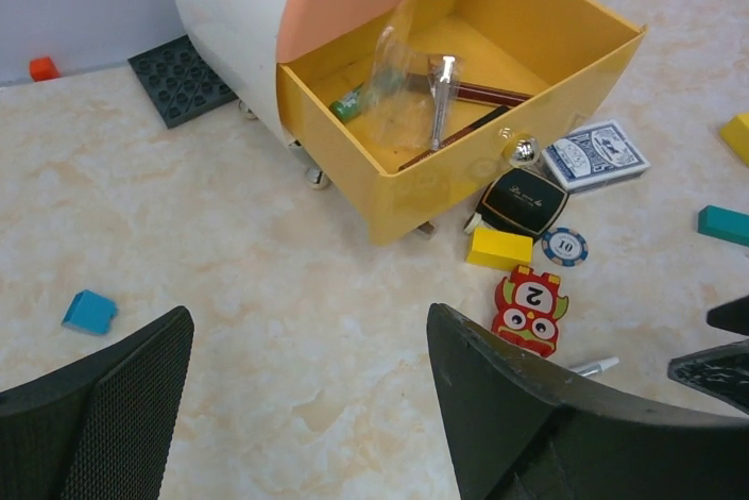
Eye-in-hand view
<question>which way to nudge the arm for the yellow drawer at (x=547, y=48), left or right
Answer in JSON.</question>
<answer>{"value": "right"}</answer>
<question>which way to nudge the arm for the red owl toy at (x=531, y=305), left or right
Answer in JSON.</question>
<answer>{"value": "right"}</answer>
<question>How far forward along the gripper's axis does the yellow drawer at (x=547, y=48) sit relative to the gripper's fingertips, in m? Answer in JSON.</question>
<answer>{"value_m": 0.283}</answer>
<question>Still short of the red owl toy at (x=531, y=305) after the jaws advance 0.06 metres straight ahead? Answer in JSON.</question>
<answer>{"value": true}</answer>
